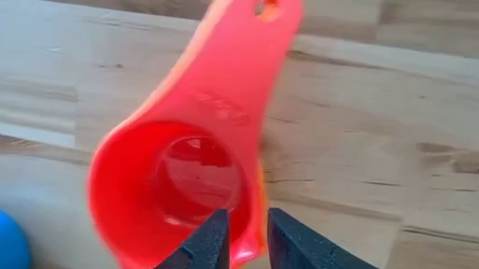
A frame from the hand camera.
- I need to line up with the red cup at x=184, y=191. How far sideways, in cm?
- Approximately 3.4 cm to the left.
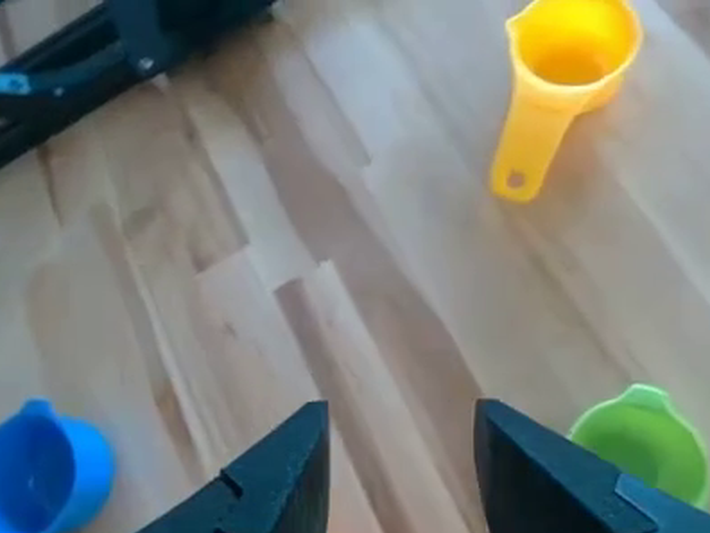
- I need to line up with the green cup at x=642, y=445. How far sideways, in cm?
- Approximately 13.7 cm to the right.
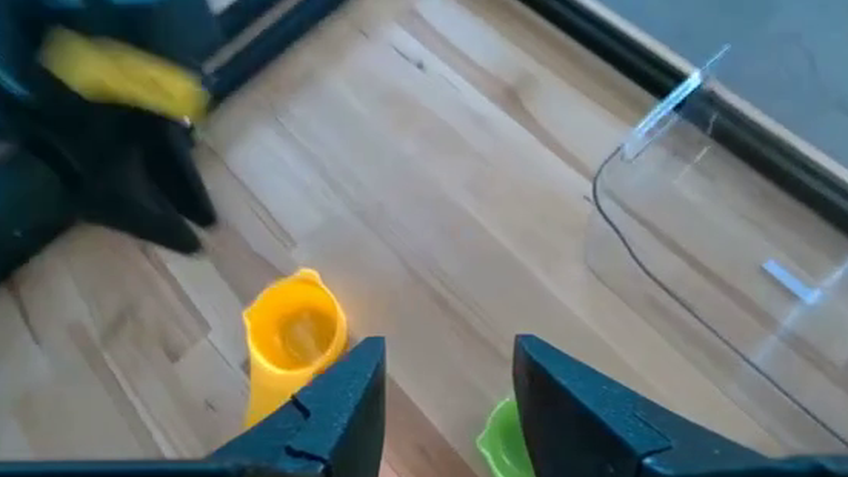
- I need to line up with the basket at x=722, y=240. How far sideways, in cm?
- Approximately 22.5 cm to the right.
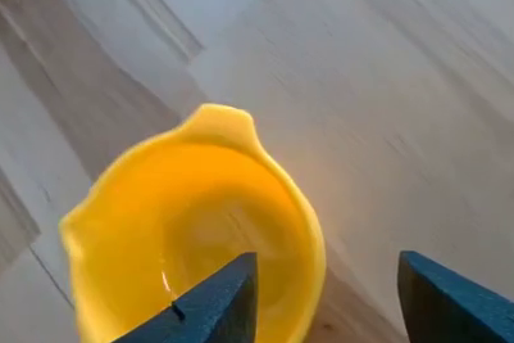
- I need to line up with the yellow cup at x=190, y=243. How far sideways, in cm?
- Approximately 4.8 cm to the left.
